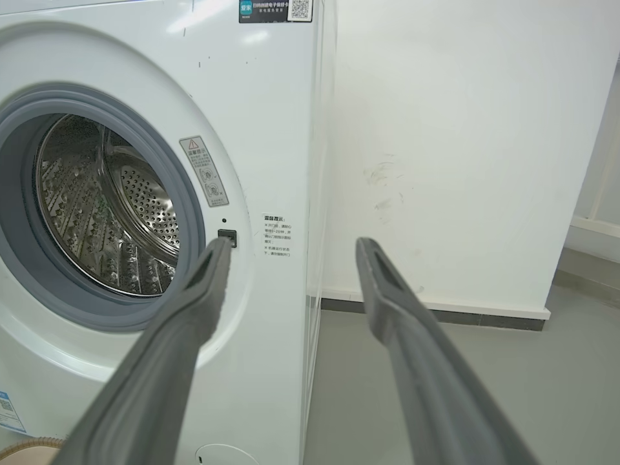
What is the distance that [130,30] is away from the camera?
292 millimetres

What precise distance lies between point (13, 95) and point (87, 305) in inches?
11.97

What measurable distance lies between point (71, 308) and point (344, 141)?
732 millimetres

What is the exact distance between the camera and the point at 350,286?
1.036m

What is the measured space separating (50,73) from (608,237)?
1823 millimetres

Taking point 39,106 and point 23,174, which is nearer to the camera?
point 39,106

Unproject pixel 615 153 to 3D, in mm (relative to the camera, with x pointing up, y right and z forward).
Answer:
(296, 1142, 1218)

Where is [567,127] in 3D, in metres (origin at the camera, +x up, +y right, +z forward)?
(0.266, 0.651, 0.827)

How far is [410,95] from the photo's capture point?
83.8 cm

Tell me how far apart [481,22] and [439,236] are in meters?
0.544

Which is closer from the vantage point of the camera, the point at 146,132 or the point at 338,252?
the point at 146,132

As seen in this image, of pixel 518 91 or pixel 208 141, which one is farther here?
pixel 518 91

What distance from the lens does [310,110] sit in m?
0.303

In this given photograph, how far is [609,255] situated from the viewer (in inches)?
53.22

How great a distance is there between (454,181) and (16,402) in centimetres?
109.5

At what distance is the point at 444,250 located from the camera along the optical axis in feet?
3.155

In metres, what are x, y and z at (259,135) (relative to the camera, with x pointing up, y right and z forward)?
(0.096, -0.050, 0.313)

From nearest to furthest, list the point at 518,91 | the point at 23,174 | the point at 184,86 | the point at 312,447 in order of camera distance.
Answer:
the point at 184,86, the point at 23,174, the point at 312,447, the point at 518,91

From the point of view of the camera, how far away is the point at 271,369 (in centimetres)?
41.8

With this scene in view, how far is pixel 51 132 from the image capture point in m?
0.446

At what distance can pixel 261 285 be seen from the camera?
373mm

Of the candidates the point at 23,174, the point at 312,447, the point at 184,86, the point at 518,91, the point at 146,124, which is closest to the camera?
the point at 184,86

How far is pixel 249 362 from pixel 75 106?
1.226ft
